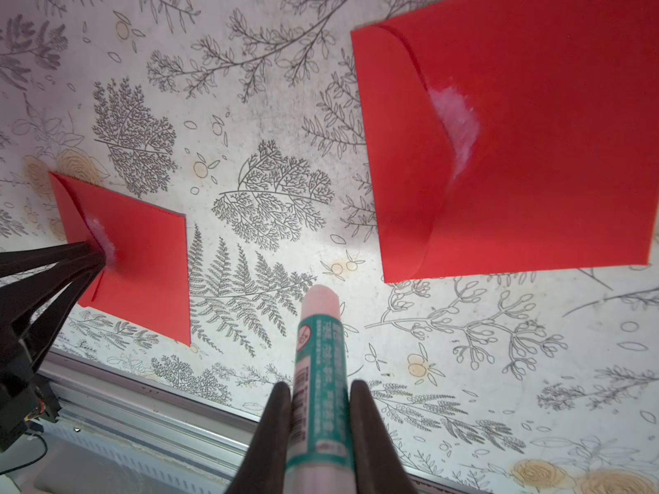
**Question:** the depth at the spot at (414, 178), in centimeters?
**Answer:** 13.1 centimeters

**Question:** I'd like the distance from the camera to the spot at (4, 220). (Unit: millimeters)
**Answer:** 206 millimeters

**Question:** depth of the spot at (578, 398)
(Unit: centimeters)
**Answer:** 16.1 centimeters

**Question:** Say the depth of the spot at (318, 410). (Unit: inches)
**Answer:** 3.0 inches

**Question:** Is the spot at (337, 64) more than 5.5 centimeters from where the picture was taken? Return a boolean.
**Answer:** true

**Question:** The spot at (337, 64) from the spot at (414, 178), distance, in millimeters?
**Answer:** 59 millimeters

